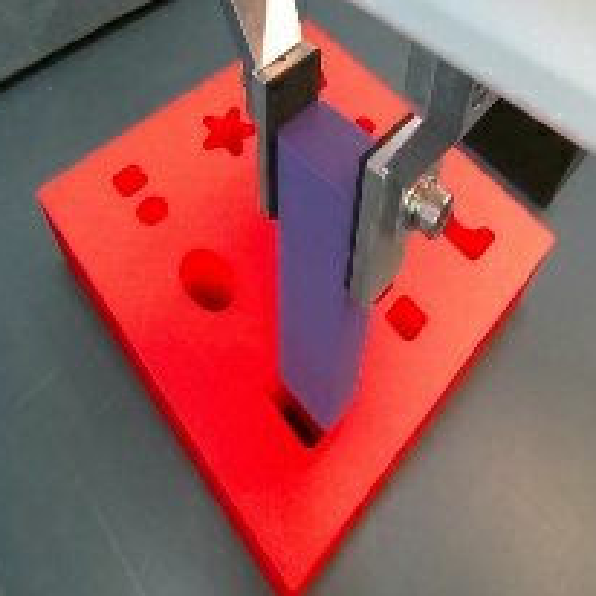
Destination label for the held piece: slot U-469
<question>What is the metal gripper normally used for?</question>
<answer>Grasping and holding objects</answer>
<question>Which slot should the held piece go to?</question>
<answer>The held piece should go to slot U-469.</answer>
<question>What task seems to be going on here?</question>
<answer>Inserting a peg into a matching hole</answer>
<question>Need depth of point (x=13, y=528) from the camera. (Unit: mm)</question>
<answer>It's 234 millimetres away.</answer>
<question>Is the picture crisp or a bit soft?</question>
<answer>A bit soft</answer>
